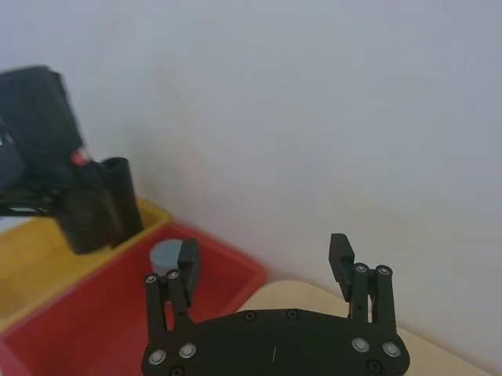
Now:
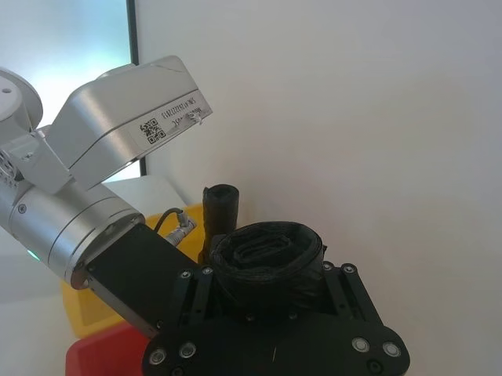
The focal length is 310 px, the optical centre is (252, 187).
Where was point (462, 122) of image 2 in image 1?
[273, 52]
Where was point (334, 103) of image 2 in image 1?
[187, 59]
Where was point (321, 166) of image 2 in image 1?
[191, 116]
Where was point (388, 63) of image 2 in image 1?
[216, 17]
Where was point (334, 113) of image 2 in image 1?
[189, 67]
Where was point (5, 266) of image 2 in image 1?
out of view
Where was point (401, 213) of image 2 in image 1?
[256, 133]
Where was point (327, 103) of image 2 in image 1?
[181, 60]
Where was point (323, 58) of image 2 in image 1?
[168, 22]
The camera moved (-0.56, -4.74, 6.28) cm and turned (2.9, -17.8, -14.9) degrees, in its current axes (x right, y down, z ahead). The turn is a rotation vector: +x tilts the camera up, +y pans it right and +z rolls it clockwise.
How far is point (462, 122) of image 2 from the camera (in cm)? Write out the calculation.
Same point in image 1: (273, 52)
Lens distortion: small
With the camera's turn undone = (273, 52) rotated by (-2.9, 17.8, 14.9) degrees = (408, 83)
Parallax in x = 408 - 462 = -54 px
Pixels from centre = 408 - 252 = 156 px
Depth = (focal length * move right - pixels from centre * move ahead) / parallax = (310 * (-0.56) - 156 * 6.28) / (-54) = (-173.6 - 979.68) / (-54) = -1153.28 / (-54) = 21.4 cm
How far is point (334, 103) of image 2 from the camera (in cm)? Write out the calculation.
Same point in image 1: (187, 59)
Lens distortion: small
With the camera's turn undone = (187, 59) rotated by (-2.9, 17.8, 14.9) degrees = (316, 77)
Parallax in y = 77 - 103 = -26 px
Pixels from centre = 77 - 187 = -110 px
Depth = (focal length * move down - pixels from centre * move ahead) / parallax = (310 * (-4.74) - (-110) * 6.28) / (-26) = (-1469.4 - (-690.8)) / (-26) = -778.6 / (-26) = 29.9 cm
